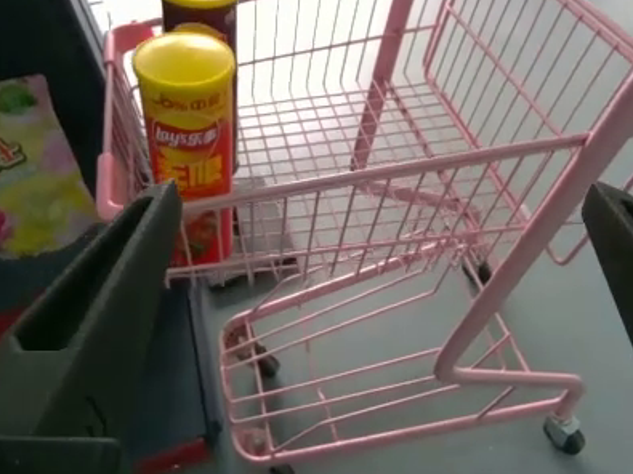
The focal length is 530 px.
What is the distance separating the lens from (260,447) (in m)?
0.897

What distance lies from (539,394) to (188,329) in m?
0.651

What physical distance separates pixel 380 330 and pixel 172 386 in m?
0.431

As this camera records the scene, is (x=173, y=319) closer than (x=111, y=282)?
No

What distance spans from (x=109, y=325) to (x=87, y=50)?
0.733m

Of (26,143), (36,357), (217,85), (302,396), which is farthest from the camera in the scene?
(302,396)

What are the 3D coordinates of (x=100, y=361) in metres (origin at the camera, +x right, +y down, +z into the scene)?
(-0.034, 0.019, 0.084)

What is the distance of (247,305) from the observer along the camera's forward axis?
3.912ft

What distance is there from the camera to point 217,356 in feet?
3.530

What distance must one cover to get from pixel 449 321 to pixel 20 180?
2.818 feet

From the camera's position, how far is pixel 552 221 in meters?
0.432

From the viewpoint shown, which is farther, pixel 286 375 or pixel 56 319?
pixel 286 375

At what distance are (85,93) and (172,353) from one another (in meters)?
0.494

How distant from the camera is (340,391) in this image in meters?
1.041

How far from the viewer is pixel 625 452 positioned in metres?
0.945

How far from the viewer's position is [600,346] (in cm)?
106.7

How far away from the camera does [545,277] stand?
1170mm

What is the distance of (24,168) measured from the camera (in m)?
0.588

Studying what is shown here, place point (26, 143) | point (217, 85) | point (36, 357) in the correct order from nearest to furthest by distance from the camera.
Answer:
point (36, 357) < point (217, 85) < point (26, 143)

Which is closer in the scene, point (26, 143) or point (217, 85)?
point (217, 85)

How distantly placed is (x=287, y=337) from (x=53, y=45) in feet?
2.230

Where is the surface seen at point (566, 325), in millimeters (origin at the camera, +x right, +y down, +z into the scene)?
(531, 190, 1099)

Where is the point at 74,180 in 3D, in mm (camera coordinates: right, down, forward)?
(-286, -68, 630)
